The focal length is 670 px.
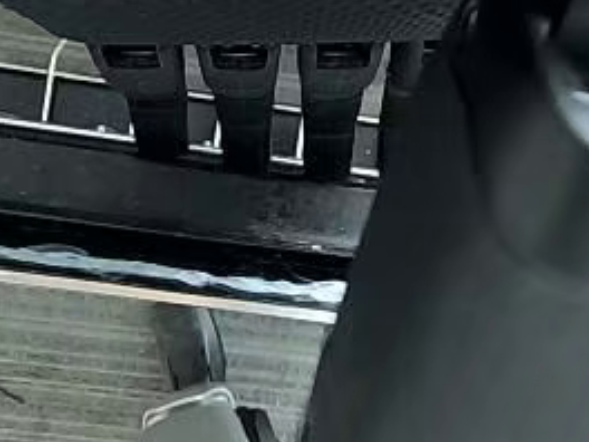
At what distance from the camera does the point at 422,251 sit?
0.221ft

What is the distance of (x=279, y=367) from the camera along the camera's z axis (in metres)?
0.738

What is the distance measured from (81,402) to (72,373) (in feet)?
0.106

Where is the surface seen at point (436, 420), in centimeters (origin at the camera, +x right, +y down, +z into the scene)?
(1.5, 2.1, 7.4)

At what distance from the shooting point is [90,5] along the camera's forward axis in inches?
2.99

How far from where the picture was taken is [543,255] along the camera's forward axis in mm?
60

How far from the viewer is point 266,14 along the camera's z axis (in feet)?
0.269

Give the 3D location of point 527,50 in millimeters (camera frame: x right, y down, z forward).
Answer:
(21, -15, 59)

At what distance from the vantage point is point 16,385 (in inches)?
28.33

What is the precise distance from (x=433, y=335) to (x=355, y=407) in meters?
0.019

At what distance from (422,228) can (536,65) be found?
1.9 centimetres

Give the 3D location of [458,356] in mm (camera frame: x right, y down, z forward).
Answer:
(16, 13, 68)

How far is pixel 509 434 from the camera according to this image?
71 mm

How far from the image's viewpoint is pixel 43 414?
0.726 m

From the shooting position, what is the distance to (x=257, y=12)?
0.081 metres
